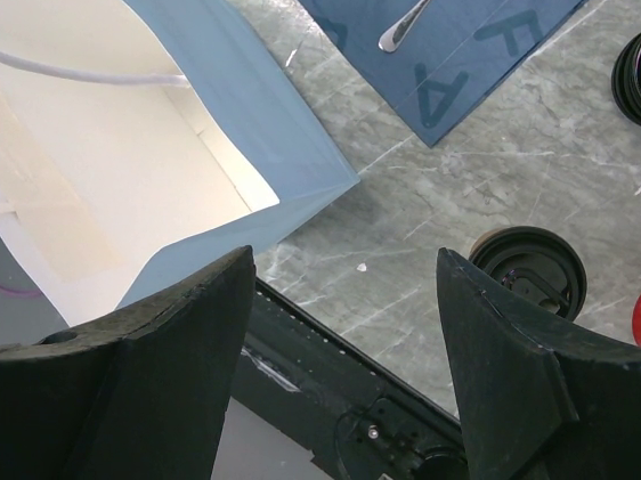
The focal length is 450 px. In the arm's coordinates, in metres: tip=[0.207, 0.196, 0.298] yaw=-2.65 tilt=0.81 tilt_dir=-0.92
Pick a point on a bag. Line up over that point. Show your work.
Bag: pixel (126, 140)
Going straight down, the gripper lands at: (404, 199)
Offset right in the image ≈ -0.184 m
Offset up in the image ≈ 0.049 m
Image right, in the arm's axes = (cos(yaw), sin(yaw)) = (cos(-2.65), sin(-2.65)) = (-0.882, -0.472)
Image up, in the arm's axes = (-sin(yaw), cos(yaw)) = (0.472, -0.882)
Move = offset right · image right + offset up · image up = -0.184 · (-0.882, -0.472) + 0.049 · (0.472, -0.882) = (0.185, 0.044) m
Target = tip + move = (0.207, 0.196) + (0.185, 0.044) = (0.392, 0.240) m
Distance to move = √(0.185² + 0.044²) = 0.190 m
Already lined up (within 0.02 m)? 0.190 ≥ 0.02, so no
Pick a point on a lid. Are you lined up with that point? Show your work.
Lid: pixel (528, 260)
Going straight down, the gripper lands at: (404, 199)
Offset right in the image ≈ 0.097 m
Offset up in the image ≈ -0.036 m
Image right, in the arm's axes = (cos(yaw), sin(yaw)) = (cos(-2.65), sin(-2.65)) = (-0.882, -0.472)
Image up, in the arm's axes = (-sin(yaw), cos(yaw)) = (0.472, -0.882)
Move = offset right · image right + offset up · image up = 0.097 · (-0.882, -0.472) + (-0.036) · (0.472, -0.882) = (-0.103, -0.014) m
Target = tip + move = (0.207, 0.196) + (-0.103, -0.014) = (0.104, 0.182) m
Distance to move = √((-0.103)² + (-0.014)²) = 0.104 m
Lined up (within 0.02 m)? 0.104 ≥ 0.02, so no
